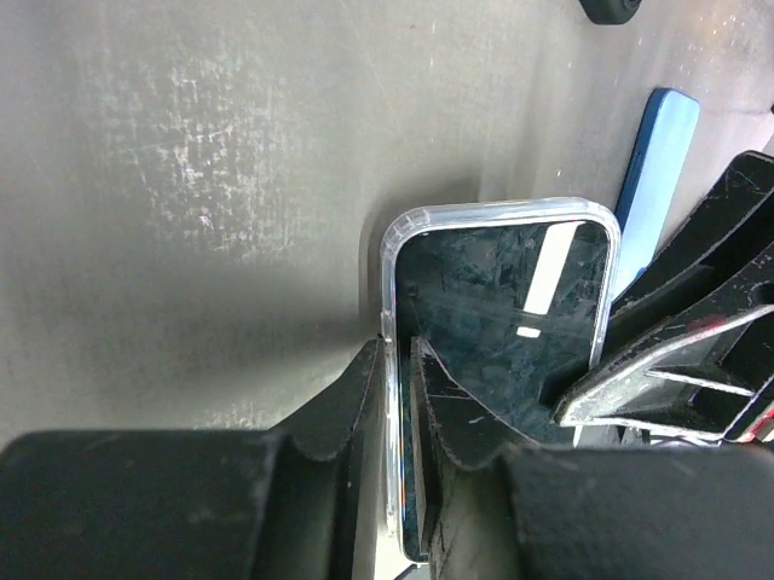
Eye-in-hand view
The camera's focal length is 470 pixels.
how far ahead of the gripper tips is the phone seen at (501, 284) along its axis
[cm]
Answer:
Roughly 1.5 centimeters
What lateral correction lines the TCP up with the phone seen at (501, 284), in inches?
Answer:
Right: 1.3 inches
